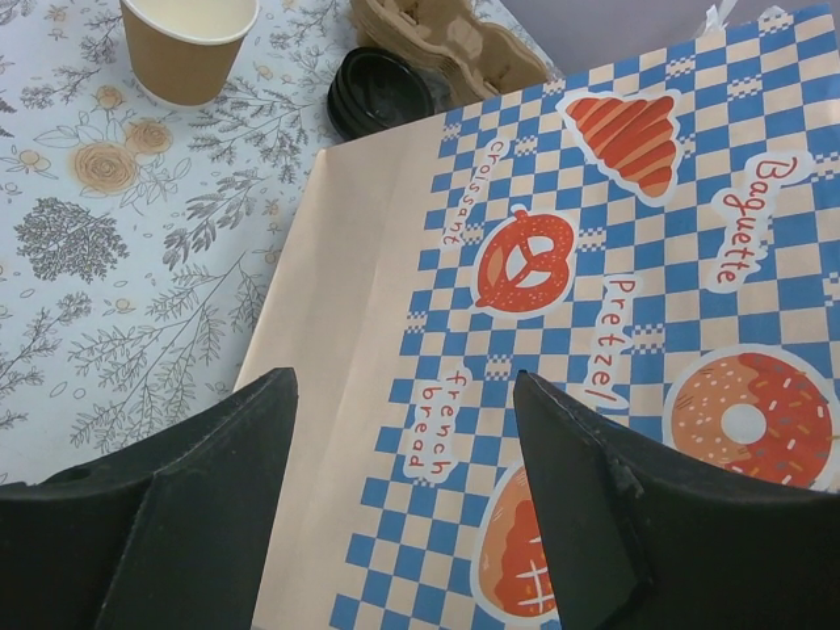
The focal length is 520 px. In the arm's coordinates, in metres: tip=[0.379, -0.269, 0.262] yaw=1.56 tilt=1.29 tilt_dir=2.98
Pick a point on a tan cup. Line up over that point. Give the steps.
Tan cup: at (185, 42)
Where the gripper would land: (242, 459)
Offset right in the picture ≈ -0.083 m
Offset up in the picture ≈ 0.237 m
Picture right, in the arm's axes = (cos(yaw), sin(yaw)) = (cos(1.56), sin(1.56)) = (0.011, 1.000)
Picture up, in the arm's axes = (-sin(yaw), cos(yaw)) = (-1.000, 0.011)
Move = offset right × picture right + offset up × picture up = -0.083 × (0.011, 1.000) + 0.237 × (-1.000, 0.011) = (-0.238, -0.080) m
Goal = tip + move = (0.379, -0.269) + (-0.238, -0.080) = (0.141, -0.349) m
Length of the move = √((-0.238)² + (-0.080)²) = 0.251 m
Lined up before the move (within 0.02 m)? 0.251 ≥ 0.02, so no
